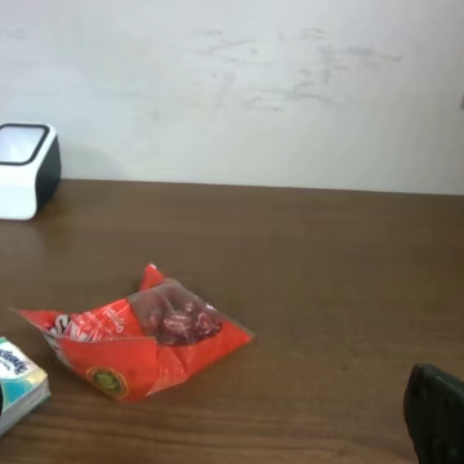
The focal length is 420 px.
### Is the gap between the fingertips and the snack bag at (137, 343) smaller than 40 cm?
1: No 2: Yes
2

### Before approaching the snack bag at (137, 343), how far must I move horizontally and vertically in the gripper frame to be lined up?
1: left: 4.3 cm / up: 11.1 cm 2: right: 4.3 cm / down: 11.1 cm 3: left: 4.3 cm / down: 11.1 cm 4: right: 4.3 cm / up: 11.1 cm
3

